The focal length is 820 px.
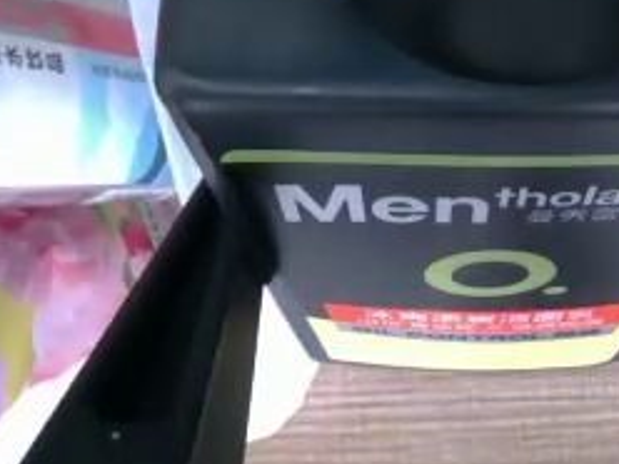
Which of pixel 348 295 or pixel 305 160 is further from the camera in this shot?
pixel 348 295

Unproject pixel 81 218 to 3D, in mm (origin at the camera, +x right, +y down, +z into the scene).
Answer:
(-72, -5, 269)

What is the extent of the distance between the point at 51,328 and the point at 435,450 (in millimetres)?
128

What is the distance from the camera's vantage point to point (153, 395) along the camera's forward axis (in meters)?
0.088

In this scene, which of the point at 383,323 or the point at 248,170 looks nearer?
the point at 248,170

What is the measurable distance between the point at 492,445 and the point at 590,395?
37 millimetres

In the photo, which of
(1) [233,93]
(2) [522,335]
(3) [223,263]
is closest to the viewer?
(1) [233,93]

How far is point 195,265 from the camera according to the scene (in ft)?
0.327

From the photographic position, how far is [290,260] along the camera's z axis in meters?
0.103

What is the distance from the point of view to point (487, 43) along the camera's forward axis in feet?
0.211

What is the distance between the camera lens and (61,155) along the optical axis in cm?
20.3

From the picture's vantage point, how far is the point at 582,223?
87 millimetres

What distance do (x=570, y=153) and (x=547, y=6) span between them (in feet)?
0.062

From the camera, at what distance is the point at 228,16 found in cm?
7.4

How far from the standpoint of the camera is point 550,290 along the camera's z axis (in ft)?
0.348

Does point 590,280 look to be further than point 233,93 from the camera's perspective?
Yes

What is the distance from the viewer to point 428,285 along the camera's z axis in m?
0.107

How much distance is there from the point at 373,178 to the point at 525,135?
0.055 feet

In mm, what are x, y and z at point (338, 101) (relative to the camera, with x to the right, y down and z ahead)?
(3, -12, 71)

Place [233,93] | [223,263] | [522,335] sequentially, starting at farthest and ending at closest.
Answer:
1. [522,335]
2. [223,263]
3. [233,93]

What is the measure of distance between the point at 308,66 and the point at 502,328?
0.064 m

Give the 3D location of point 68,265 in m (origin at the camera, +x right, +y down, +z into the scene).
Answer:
(-0.072, 0.010, 0.259)
